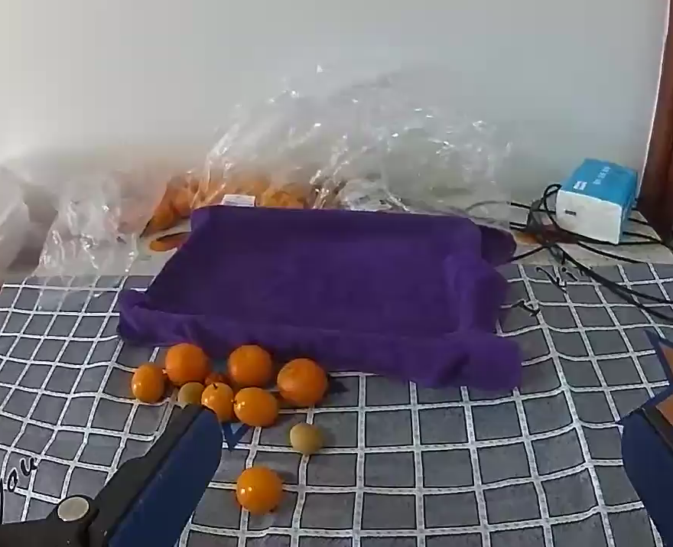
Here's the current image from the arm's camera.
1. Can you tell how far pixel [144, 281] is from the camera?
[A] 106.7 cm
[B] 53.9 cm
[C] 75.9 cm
[B]
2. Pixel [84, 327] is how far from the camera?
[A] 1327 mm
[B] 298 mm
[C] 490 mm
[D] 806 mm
[C]
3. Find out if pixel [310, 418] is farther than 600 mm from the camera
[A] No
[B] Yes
[A]
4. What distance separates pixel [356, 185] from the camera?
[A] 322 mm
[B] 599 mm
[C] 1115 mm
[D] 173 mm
[B]
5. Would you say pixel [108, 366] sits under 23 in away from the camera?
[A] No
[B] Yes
[B]
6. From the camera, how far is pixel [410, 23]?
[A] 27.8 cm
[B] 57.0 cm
[B]
